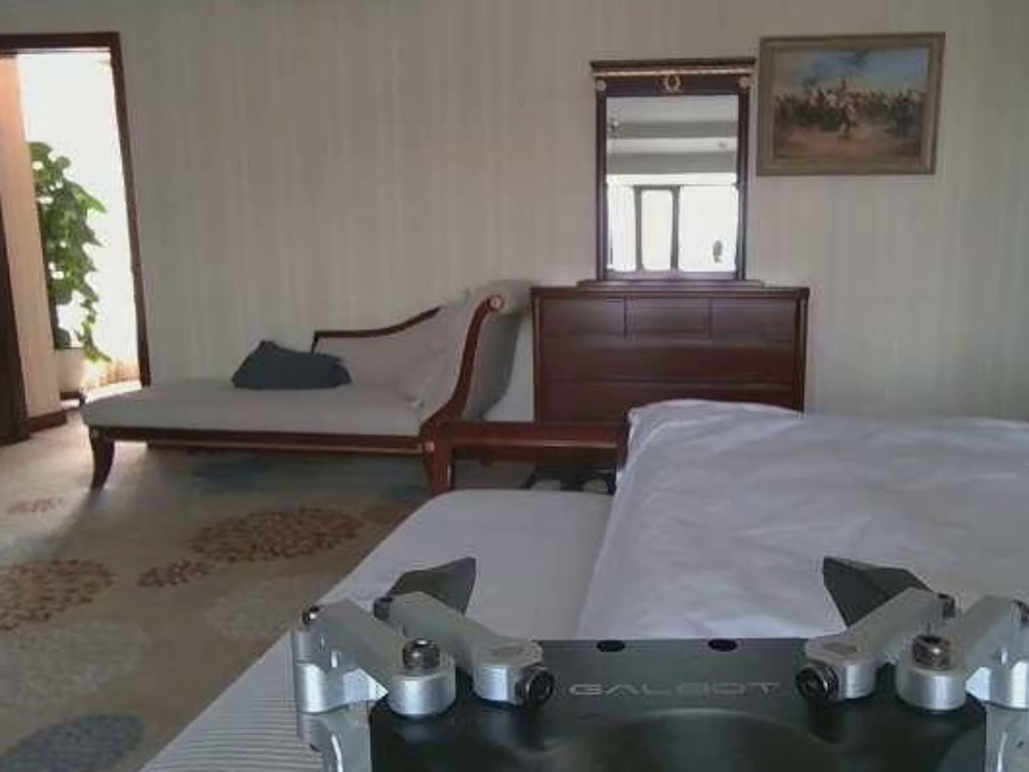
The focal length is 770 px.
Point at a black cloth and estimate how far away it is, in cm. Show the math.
Location: (272, 367)
Opposite edges: (241, 365), (342, 365)
Span in pixels = 342 − 241 = 101 px
True span ≈ 44.2 cm
Distance = focal length × true span ÷ span in pixels = 770 × 44.2 ÷ 101 = 337.0 cm
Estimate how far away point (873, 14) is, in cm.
336.3
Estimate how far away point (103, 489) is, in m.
3.242
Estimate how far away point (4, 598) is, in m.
2.180
